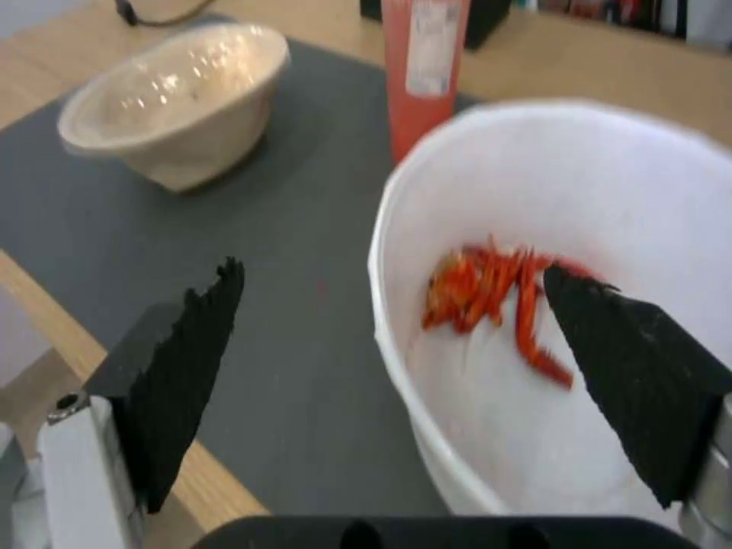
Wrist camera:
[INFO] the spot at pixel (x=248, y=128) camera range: 35.8 cm.
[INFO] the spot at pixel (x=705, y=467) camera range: 7.3 cm.
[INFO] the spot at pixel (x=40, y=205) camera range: 37.1 cm.
